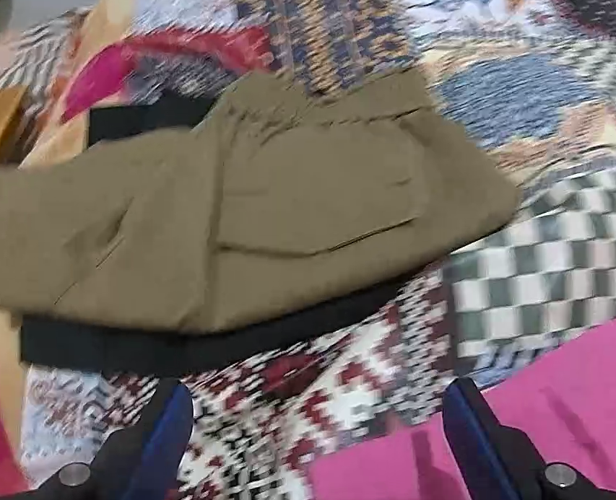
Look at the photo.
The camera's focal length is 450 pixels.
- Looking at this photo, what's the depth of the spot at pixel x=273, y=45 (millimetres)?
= 427
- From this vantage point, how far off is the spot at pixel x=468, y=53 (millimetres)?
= 368
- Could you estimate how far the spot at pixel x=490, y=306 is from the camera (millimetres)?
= 196
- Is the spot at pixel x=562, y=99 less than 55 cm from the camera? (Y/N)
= Y
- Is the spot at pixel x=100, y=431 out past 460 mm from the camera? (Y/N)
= N
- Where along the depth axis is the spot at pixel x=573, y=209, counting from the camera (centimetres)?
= 19.4
